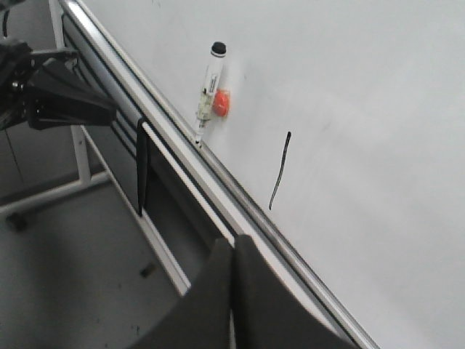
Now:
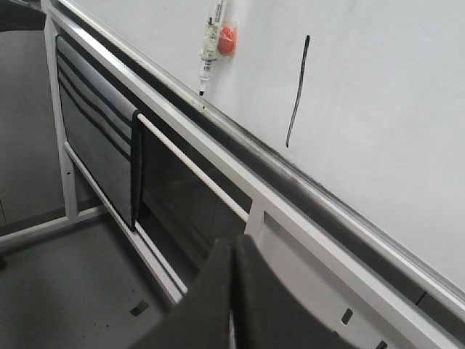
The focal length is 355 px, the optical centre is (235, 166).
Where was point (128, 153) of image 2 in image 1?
[134, 154]
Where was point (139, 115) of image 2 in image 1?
[143, 124]
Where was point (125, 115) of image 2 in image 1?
[130, 120]
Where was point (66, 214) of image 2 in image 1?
[80, 178]
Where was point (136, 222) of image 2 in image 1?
[143, 210]
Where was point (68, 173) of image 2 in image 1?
[80, 142]
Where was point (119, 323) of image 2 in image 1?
[129, 280]
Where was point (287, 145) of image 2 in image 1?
[270, 208]
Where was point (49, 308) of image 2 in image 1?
[67, 265]
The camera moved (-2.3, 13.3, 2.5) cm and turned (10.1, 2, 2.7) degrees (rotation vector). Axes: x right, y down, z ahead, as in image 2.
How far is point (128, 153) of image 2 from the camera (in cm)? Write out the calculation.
Same point in image 1: (134, 154)
Lens distortion: small
Without the rotation = (134, 154) rotated by (-10.1, -2, -2.7) degrees = (120, 222)
Disparity in y = 222 - 153 = 69 px
Pixels from centre = 222 - 166 = 56 px
Depth = (focal length * move down - pixels from centre * move ahead) / disparity = (355 * 13.3 - 56 * 2.5) / 69 = (4721.5 - 140) / 69 = 4581.5 / 69 = 66.4 cm
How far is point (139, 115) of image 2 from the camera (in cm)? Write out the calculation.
Same point in image 1: (143, 124)
Lens distortion: small
Without the rotation = (143, 124) rotated by (-10.1, -2, -2.7) degrees = (130, 191)
Disparity in y = 191 - 115 = 76 px
Pixels from centre = 191 - 166 = 25 px
Depth = (focal length * move down - pixels from centre * move ahead) / disparity = (355 * 13.3 - 25 * 2.5) / 76 = (4721.5 - 62.5) / 76 = 4659 / 76 = 61.3 cm
